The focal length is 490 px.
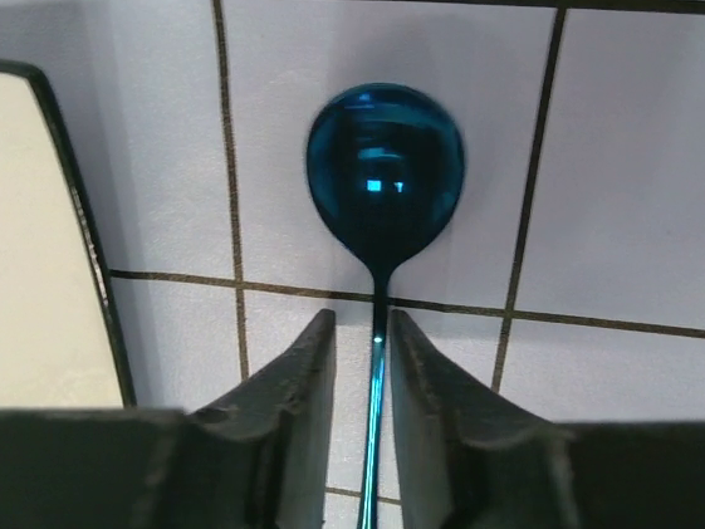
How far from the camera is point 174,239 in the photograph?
153 millimetres

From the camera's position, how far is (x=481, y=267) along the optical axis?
139mm

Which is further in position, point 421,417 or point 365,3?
point 365,3

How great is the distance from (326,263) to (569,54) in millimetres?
84

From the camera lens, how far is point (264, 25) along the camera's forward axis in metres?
0.124

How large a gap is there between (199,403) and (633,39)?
17.1 cm

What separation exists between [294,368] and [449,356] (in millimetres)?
69

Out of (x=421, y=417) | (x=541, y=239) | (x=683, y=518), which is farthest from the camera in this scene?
(x=541, y=239)

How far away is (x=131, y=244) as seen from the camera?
15.6 cm

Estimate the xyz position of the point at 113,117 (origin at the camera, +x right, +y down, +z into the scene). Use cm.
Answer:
(-6.8, -4.2, 14.1)

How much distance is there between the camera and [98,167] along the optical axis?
14.7 centimetres

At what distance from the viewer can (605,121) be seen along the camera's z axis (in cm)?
11.9

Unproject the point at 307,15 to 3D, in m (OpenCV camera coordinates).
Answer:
(-0.011, -0.062, 0.121)

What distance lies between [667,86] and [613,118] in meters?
0.013

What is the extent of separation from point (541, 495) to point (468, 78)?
4.31 inches

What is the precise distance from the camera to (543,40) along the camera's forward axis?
11.4 centimetres

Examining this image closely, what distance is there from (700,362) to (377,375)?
0.313 ft

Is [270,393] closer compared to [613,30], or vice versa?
[270,393]

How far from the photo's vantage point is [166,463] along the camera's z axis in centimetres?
3.2

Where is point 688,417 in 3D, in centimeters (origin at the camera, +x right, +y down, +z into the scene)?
(10.3, 4.7, 14.6)

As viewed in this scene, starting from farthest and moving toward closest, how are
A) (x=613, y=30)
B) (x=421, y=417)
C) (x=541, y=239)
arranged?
(x=541, y=239)
(x=613, y=30)
(x=421, y=417)

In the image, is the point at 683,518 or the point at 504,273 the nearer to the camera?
the point at 683,518

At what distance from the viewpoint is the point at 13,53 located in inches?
5.39
